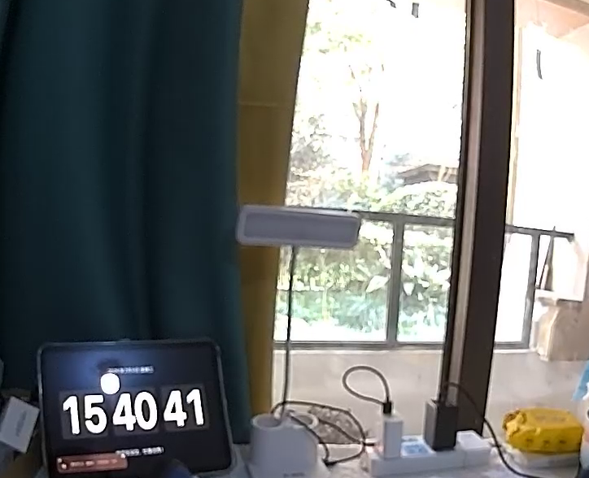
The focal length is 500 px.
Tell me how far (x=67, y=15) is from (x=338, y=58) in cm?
170.2

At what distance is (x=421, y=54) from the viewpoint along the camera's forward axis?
84.36 inches

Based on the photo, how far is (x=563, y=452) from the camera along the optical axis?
601mm

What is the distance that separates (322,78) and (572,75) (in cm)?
138.7

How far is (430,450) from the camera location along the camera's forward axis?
633mm

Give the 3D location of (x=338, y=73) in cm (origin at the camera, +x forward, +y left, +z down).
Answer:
(213.3, -17.0, -74.1)

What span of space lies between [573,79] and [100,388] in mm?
2699

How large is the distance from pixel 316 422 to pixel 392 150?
1719mm

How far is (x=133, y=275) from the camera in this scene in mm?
651

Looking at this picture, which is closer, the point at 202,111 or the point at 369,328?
the point at 202,111

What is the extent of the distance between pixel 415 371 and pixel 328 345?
428 mm

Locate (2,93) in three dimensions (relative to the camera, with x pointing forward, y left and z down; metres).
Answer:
(0.586, 0.408, -0.217)

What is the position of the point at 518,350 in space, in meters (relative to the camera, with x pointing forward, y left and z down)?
(2.289, -1.127, 0.545)

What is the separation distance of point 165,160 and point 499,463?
2.076ft

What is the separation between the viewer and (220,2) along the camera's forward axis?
0.57 m

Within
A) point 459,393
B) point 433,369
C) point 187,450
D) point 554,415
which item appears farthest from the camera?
point 433,369

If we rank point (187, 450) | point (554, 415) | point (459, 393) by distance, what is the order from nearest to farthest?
point (187, 450)
point (554, 415)
point (459, 393)

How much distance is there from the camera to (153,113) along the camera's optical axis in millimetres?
623

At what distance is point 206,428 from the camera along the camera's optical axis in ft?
1.98

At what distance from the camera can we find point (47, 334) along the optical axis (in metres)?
0.62

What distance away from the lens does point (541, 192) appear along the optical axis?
2.40 meters

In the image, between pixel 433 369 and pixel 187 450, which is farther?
pixel 433 369

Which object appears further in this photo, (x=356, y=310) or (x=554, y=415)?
(x=356, y=310)
